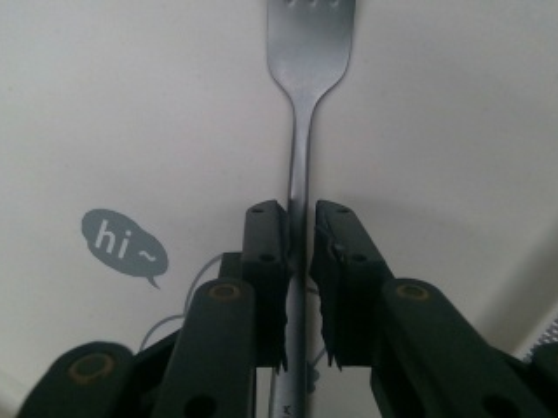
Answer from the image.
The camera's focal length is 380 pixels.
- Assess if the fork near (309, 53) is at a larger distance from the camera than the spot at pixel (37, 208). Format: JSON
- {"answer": false}
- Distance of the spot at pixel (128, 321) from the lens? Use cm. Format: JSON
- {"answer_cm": 12.8}
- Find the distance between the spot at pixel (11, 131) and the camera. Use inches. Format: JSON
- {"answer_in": 4.8}
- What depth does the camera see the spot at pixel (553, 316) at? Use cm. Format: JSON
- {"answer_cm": 11.5}
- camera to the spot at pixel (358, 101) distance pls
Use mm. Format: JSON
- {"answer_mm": 111}
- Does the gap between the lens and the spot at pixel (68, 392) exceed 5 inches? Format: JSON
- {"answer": false}
